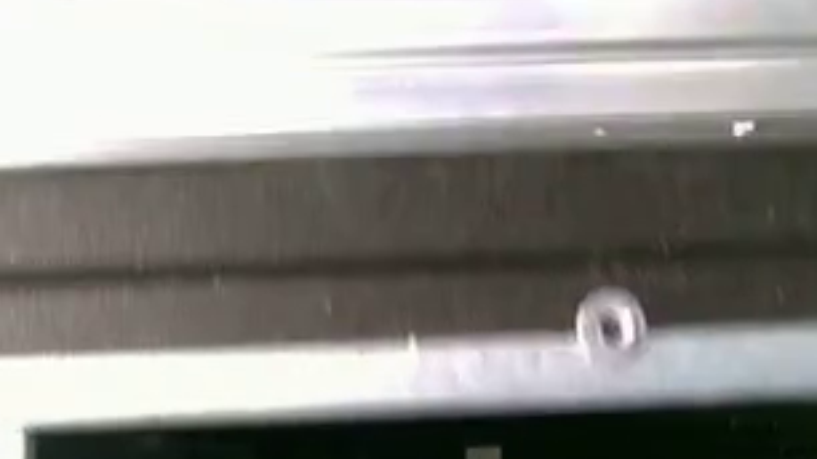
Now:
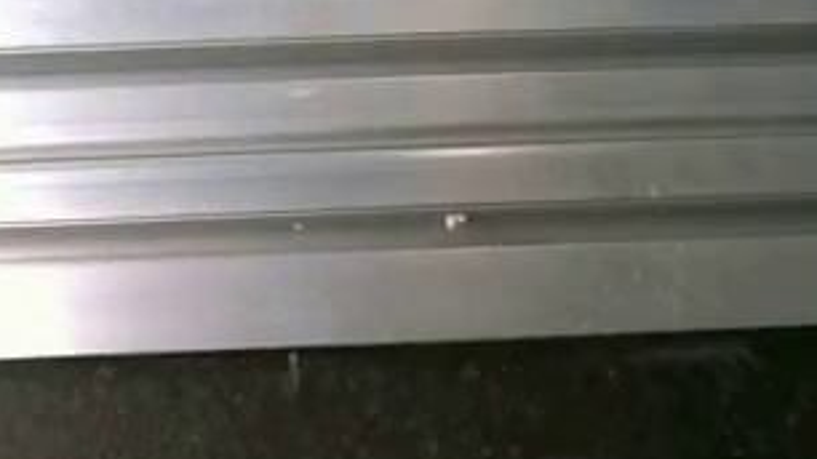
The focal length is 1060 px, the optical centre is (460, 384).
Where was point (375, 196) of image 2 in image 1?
[681, 103]
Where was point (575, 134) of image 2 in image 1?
out of view
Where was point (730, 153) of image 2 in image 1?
out of view
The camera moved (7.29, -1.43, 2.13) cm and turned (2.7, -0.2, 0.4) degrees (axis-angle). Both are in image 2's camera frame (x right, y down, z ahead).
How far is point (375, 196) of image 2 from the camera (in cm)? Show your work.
In image 1: (681, 103)
Lens distortion: small
Corrected for the turn = (681, 103) rotated by (-2.7, 0.2, -0.4) degrees = (681, 154)
Disparity in x = 681 - 375 = 306 px
Pixels from centre = 681 - 460 = 221 px
Depth = (focal length * move right - pixels from centre * move ahead) / disparity = (1060 * 7.29 - 221 * 2.13) / 306 = (7727.4 - 470.73) / 306 = 7256.67 / 306 = 23.7 cm
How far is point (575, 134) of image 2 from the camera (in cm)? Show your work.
In image 1: out of view, so can't triangulate
Estimated depth ≈ 23.9 cm
